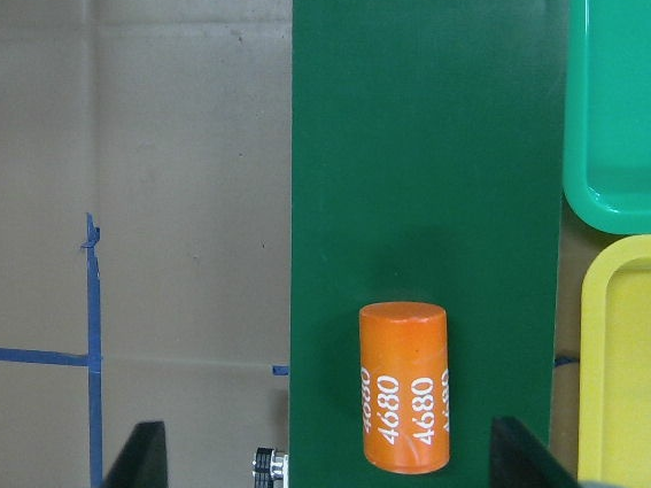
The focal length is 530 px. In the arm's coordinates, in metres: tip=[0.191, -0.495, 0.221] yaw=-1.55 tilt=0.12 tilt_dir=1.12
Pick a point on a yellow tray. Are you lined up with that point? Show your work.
Yellow tray: pixel (617, 288)
Where the gripper would land: (336, 331)
Gap right in the image ≈ 0.185 m
Gap up in the image ≈ 0.015 m
Image right, in the arm's axes = (cos(yaw), sin(yaw)) = (cos(-1.55), sin(-1.55)) = (0.021, -1.000)
Image up, in the arm's axes = (-sin(yaw), cos(yaw)) = (1.000, 0.021)
Move = gap right * image right + gap up * image up = 0.185 * (0.021, -1.000) + 0.015 * (1.000, 0.021) = (0.019, -0.185) m
Target = tip + move = (0.191, -0.495) + (0.019, -0.185) = (0.210, -0.680) m
Length of the move = sqrt(0.019^2 + (-0.185)^2) = 0.186 m
Lined up (within 0.02 m)? 0.186 >= 0.02, so no
